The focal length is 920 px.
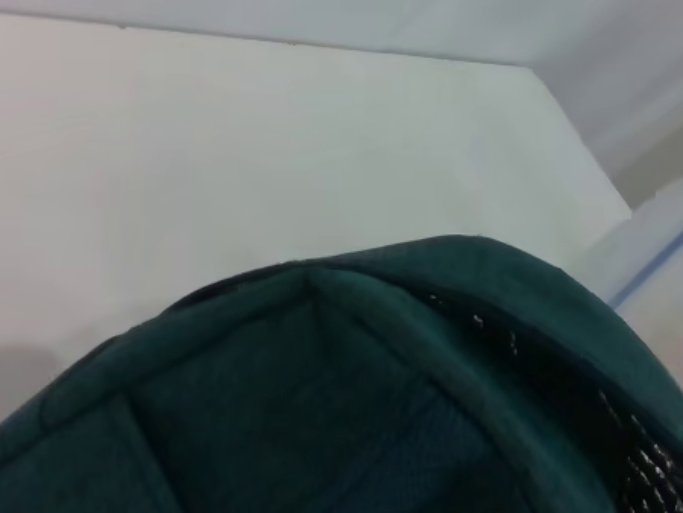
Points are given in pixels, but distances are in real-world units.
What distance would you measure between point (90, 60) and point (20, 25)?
0.035 meters

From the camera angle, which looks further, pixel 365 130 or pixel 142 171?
pixel 365 130

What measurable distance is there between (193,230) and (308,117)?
0.484ft

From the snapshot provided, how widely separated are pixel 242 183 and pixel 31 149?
116 mm

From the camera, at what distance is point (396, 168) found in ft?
1.958

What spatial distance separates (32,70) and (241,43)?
0.155 m

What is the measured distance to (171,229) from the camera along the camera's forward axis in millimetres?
427

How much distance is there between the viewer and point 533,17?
2.491 feet

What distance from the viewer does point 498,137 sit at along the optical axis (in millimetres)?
731

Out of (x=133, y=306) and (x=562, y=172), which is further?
(x=562, y=172)

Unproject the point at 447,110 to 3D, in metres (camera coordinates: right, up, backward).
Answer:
(0.080, 0.110, -0.694)

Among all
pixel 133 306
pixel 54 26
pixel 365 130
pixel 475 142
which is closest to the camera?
pixel 133 306

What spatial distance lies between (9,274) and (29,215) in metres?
0.032

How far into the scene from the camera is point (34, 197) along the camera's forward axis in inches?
15.10

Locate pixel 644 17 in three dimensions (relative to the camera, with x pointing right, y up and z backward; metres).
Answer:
(0.302, 0.239, -0.918)

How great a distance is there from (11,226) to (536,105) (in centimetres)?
55.8

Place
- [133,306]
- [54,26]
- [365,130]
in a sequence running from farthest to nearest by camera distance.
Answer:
[365,130], [54,26], [133,306]

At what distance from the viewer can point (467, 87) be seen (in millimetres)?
740

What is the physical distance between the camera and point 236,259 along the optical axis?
44.6 cm

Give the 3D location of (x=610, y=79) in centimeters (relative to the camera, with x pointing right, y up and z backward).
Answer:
(31.2, 20.5, -106.5)

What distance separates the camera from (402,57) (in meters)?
0.689

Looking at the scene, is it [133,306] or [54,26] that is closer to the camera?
[133,306]

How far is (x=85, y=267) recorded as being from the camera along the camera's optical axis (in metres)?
0.382
